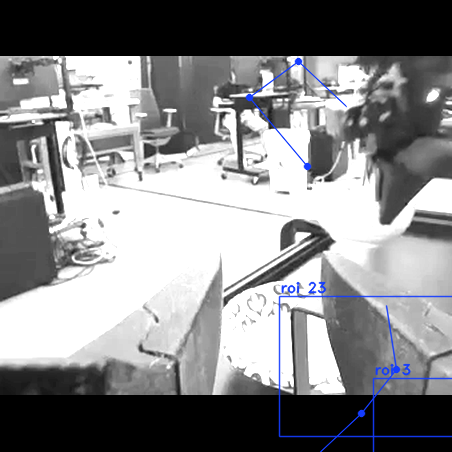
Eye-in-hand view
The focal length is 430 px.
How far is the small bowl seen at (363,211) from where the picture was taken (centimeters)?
around 45.7 centimeters
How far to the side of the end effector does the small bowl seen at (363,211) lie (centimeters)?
right by 12.6 centimeters
